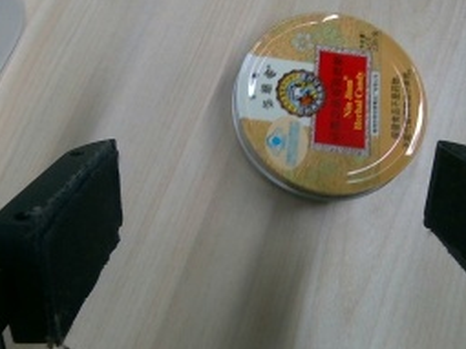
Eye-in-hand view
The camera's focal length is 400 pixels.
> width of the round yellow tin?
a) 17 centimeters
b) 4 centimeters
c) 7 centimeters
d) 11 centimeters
c
